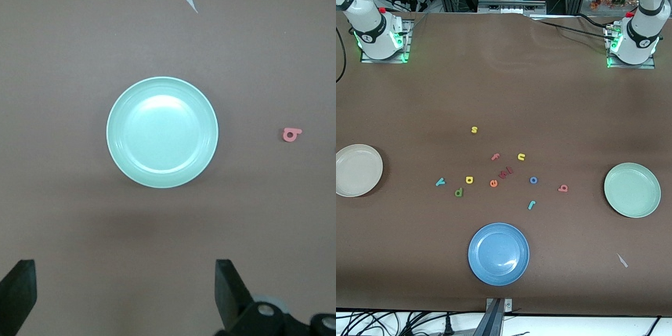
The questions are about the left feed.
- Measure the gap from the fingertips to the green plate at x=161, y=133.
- Around 0.407 metres.
